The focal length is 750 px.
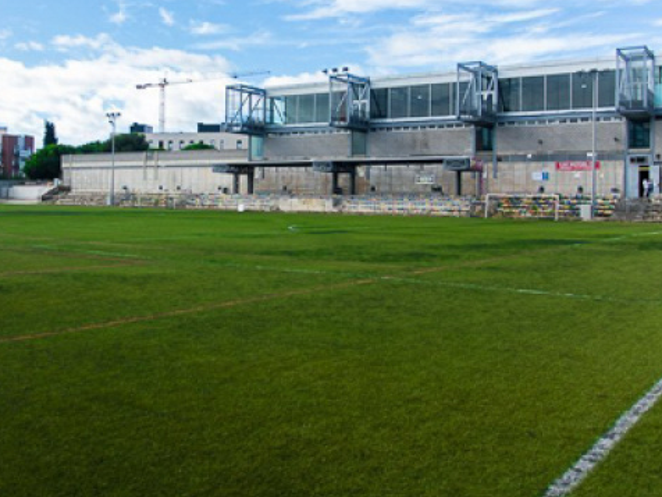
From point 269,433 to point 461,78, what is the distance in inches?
2617

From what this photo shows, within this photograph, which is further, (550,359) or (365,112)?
(365,112)

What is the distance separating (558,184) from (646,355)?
56.5 meters

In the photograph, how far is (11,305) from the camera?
9191mm

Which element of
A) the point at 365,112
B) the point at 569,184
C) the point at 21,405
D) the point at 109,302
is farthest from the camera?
the point at 365,112

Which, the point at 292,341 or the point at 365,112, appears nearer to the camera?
the point at 292,341

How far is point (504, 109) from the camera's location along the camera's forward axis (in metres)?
67.5

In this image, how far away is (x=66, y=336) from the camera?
7.38m

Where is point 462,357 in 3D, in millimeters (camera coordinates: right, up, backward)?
(1144, -951, -6709)

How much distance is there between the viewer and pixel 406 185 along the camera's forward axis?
2669 inches

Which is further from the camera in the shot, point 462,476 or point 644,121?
point 644,121

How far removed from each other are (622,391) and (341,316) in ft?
12.2

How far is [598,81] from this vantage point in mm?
63122

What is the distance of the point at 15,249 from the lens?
17.5 metres

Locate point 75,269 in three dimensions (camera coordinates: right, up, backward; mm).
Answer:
(-4693, -381, -13476)

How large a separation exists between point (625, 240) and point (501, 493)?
2303 centimetres

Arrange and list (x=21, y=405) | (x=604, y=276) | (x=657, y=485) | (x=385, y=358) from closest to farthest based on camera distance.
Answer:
(x=657, y=485)
(x=21, y=405)
(x=385, y=358)
(x=604, y=276)

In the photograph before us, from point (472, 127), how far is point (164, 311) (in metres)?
62.4

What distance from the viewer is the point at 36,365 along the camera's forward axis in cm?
611

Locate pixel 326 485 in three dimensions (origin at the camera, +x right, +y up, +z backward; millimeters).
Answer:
(-30, -1183, -3792)

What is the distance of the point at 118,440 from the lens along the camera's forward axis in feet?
14.2

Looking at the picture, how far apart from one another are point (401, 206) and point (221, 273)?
4305cm

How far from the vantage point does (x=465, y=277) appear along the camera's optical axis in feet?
42.8
